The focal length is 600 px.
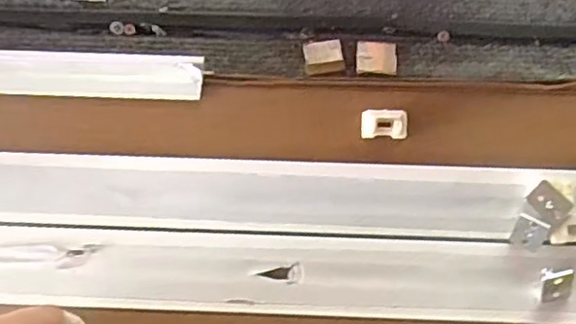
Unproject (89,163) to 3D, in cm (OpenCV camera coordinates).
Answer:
(-10.7, 0.1, 33.8)

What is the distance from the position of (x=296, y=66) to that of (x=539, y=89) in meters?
0.142

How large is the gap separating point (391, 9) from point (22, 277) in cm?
25.4

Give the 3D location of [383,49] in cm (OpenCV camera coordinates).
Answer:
(5.8, -6.8, 35.7)

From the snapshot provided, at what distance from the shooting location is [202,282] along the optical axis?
0.319 meters

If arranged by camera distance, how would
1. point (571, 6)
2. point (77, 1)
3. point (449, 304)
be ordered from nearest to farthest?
point (449, 304) < point (571, 6) < point (77, 1)

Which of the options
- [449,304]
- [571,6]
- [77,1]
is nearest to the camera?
[449,304]

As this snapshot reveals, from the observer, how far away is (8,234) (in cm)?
33.8

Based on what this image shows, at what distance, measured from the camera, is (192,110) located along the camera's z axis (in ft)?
1.118

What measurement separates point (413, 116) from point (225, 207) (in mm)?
114

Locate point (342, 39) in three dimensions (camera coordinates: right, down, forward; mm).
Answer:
(34, -74, 362)

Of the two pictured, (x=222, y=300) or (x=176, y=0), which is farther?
(x=176, y=0)

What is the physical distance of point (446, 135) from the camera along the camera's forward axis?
0.323 m

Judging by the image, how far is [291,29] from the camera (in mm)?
368

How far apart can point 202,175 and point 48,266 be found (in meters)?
0.093

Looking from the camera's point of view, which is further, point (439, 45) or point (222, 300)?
point (439, 45)

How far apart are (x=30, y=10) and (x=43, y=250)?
15.2 centimetres

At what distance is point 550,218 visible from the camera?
29.2 centimetres

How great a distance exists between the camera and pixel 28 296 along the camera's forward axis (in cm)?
32.5

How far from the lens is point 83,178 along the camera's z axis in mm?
337

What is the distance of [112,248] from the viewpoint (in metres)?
0.329

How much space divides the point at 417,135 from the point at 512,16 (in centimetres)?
10.1

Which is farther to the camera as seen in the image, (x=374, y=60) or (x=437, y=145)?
(x=374, y=60)
